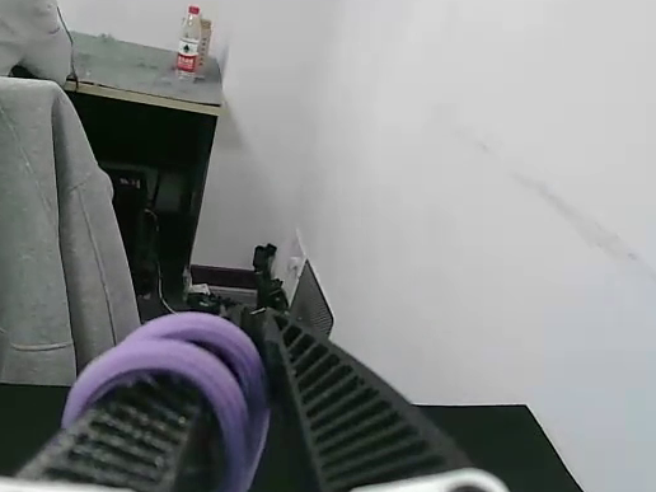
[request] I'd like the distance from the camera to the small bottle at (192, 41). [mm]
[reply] 1737 mm
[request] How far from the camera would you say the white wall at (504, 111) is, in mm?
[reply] 836 mm
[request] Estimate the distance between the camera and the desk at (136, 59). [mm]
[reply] 1723 mm
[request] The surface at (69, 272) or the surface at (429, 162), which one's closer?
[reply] the surface at (69, 272)
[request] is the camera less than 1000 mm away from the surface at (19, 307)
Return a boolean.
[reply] true
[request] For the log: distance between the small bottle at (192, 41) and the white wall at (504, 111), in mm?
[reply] 1207 mm
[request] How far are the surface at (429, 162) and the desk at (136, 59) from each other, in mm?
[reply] 1128 mm
